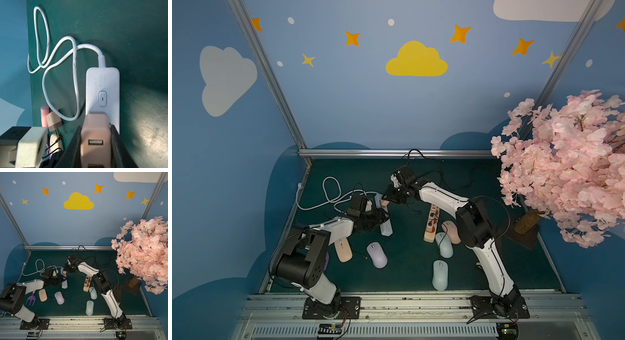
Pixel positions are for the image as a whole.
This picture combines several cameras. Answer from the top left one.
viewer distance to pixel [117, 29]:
13.0 centimetres
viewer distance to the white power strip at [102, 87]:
10.7 centimetres
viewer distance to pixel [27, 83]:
48.4 centimetres
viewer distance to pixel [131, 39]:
11.8 centimetres
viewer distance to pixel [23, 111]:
50.8 centimetres
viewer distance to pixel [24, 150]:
8.8 centimetres
